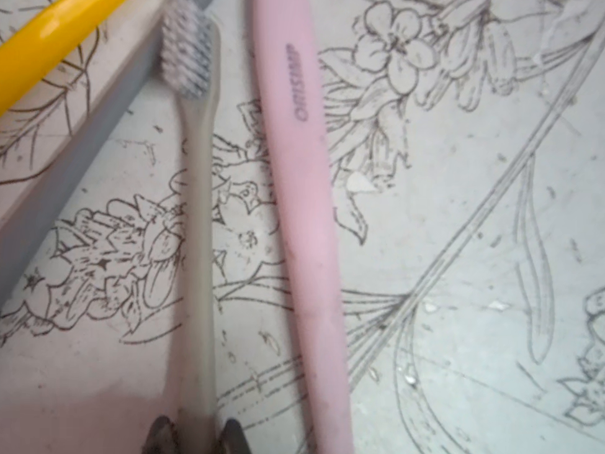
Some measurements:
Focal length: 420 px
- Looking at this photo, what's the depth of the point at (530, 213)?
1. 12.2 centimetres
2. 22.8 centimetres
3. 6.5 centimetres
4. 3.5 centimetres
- 1.
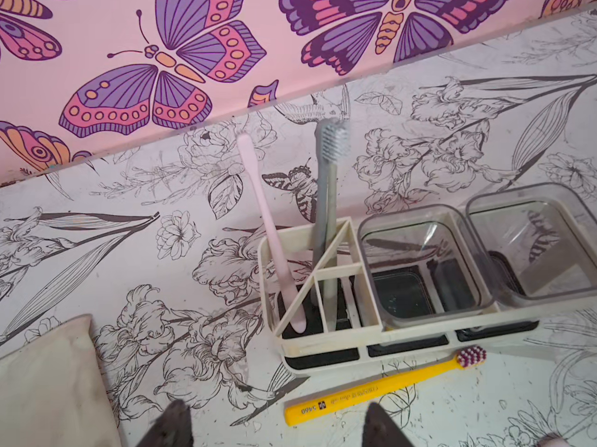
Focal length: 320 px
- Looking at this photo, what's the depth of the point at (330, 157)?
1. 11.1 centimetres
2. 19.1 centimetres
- 2.
